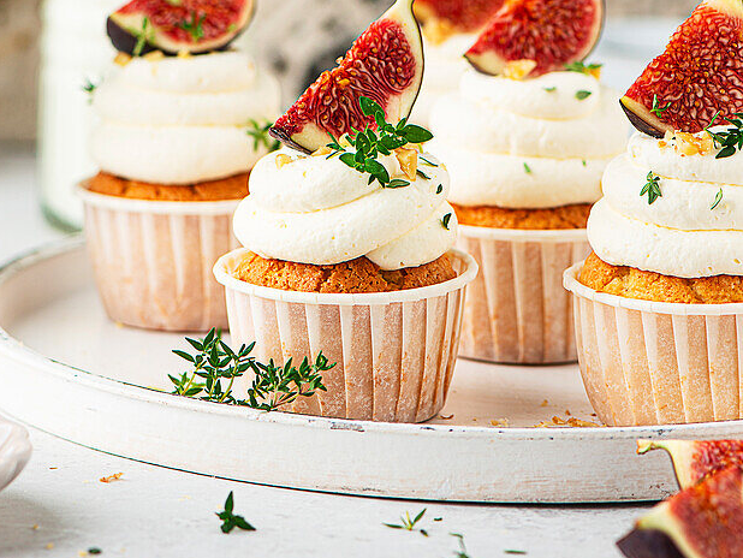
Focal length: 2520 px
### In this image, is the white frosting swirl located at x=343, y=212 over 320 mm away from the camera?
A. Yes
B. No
A. Yes

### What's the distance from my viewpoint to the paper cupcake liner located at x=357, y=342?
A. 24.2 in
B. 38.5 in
A. 24.2 in

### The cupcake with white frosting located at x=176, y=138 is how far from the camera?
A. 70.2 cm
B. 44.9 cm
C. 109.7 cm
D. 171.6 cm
A. 70.2 cm

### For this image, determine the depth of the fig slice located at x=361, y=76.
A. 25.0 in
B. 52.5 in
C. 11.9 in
A. 25.0 in

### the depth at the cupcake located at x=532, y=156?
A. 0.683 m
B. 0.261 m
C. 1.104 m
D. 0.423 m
A. 0.683 m

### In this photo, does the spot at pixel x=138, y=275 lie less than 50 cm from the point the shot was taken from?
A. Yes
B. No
B. No

